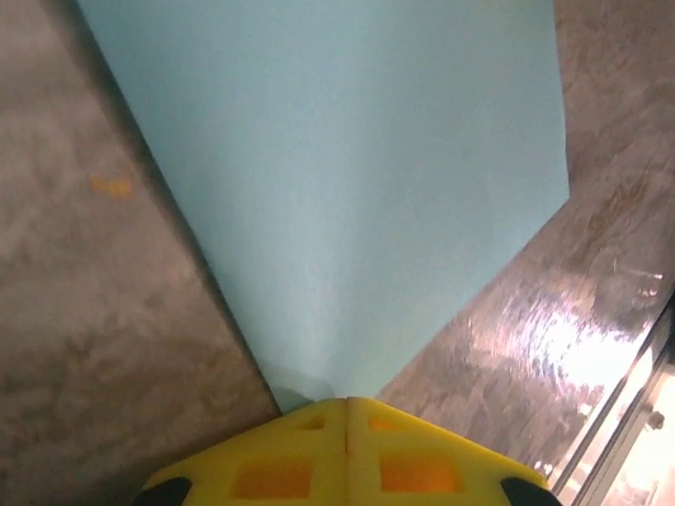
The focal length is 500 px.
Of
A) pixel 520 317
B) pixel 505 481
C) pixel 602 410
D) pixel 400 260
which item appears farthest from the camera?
pixel 602 410

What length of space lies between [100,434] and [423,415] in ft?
0.239

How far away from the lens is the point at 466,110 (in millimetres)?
101

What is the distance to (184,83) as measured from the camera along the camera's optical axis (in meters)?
0.061

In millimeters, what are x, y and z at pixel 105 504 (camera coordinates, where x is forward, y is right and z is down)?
(67, -31, 34)

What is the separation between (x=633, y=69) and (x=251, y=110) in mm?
141

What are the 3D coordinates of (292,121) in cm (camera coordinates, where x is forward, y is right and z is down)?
(7.3, -0.7, -1.9)

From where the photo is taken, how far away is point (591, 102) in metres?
0.139

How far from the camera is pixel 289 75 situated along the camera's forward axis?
0.232 ft

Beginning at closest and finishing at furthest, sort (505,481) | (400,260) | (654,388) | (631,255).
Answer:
(505,481) → (400,260) → (631,255) → (654,388)

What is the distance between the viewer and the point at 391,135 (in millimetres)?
88

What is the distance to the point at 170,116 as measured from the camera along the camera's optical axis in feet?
0.199

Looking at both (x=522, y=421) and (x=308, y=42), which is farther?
(x=522, y=421)

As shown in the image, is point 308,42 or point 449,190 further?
point 449,190

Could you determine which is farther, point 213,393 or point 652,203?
point 652,203

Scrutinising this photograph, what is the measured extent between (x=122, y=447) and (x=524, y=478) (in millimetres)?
53

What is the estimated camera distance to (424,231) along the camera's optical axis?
10.0cm

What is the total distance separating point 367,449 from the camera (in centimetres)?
7.1

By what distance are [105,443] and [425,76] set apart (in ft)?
0.255

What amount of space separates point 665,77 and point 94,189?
0.637 feet

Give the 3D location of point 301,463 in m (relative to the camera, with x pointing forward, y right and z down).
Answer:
(0.071, -0.005, 0.030)

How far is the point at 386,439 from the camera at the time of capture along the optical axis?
7.4cm

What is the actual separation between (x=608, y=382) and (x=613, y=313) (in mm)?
35
